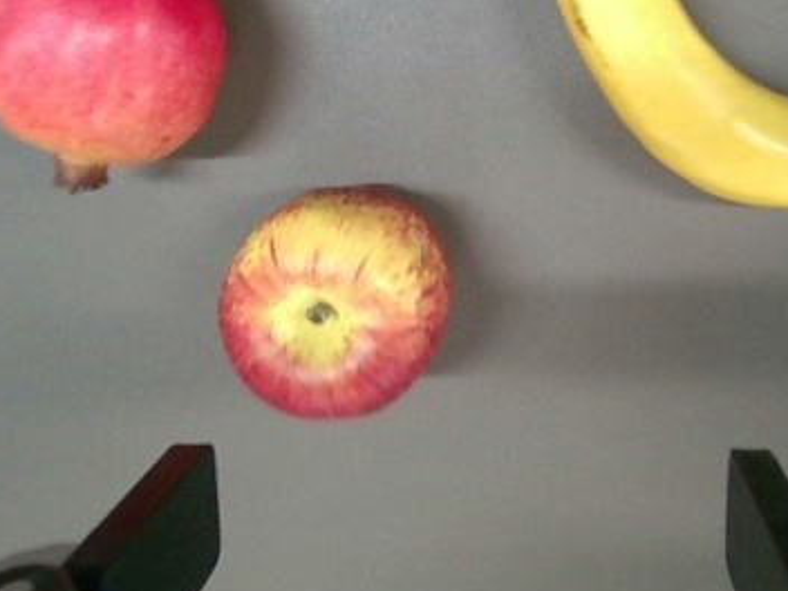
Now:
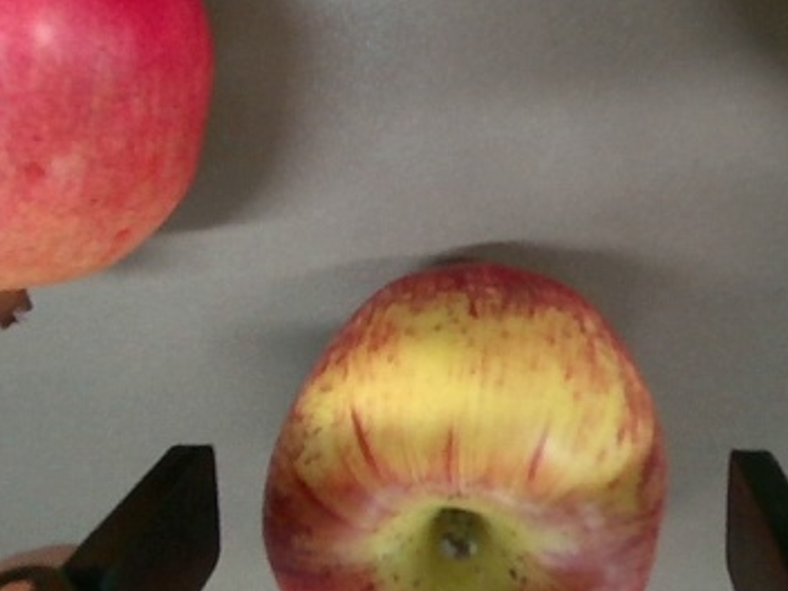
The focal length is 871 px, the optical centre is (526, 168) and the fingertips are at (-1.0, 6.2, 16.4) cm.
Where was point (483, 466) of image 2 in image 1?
[331, 271]
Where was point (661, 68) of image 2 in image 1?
[485, 89]
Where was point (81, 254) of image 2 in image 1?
[143, 145]
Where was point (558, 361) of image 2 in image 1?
[382, 228]
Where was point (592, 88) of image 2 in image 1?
[444, 96]
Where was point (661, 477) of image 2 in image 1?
[437, 302]
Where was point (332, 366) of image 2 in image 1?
[266, 220]
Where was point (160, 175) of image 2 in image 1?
[189, 109]
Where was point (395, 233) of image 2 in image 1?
[324, 172]
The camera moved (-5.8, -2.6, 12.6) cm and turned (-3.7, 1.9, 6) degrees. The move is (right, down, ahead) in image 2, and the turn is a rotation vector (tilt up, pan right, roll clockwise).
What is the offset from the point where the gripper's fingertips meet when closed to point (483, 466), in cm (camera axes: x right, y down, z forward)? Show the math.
Same point in image 1: (331, 271)
Lens distortion: small
Corrected for the turn = (331, 271) rotated by (3.7, -1.9, -6) degrees = (311, 236)
Shift in y = 236 - 466 = -230 px
Pixels from centre = 236 - 168 = 68 px
Depth = (focal length * move down - pixels from centre * move ahead) / shift = (871 * (-2.6) - 68 * 12.6) / (-230) = (-2264.6 - 856.8) / (-230) = -3121.4 / (-230) = 13.6 cm
Right of the camera = (x - centre x) * depth / focal length = (483 - 526) * 13.6 / 871 = -0.7 cm
Down from the camera = (y - centre y) * depth / focal length = (466 - 168) * 13.6 / 871 = 4.7 cm
Offset = (right, down, depth) - fingertips = (-0.7, 4.7, 13.6) - (-1.0, 6.2, 16.4) = (0.3, -1.5, -2.8) cm
If I closed now, would that point be between the fingertips? maybe
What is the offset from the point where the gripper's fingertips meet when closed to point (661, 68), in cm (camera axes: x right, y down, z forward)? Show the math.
Same point in image 1: (485, 89)
Lens distortion: small
Corrected for the turn = (485, 89) rotated by (3.7, -1.9, -6) degrees = (445, 38)
Shift in x = 445 - 661 = -216 px
Pixels from centre = 445 - 526 = -81 px
Depth = (focal length * move right - pixels from centre * move ahead) / shift = (871 * (-5.8) - (-81) * 12.6) / (-216) = (-5051.8 - (-1020.6)) / (-216) = -4031.2 / (-216) = 18.7 cm
Right of the camera = (x - centre x) * depth / focal length = (661 - 526) * 18.7 / 871 = 2.9 cm
Down from the camera = (y - centre y) * depth / focal length = (68 - 168) * 18.7 / 871 = -2.1 cm
Offset = (right, down, depth) - fingertips = (2.9, -2.1, 18.7) - (-1.0, 6.2, 16.4) = (3.9, -8.3, 2.3) cm
If I closed now, would that point be between the fingertips? no
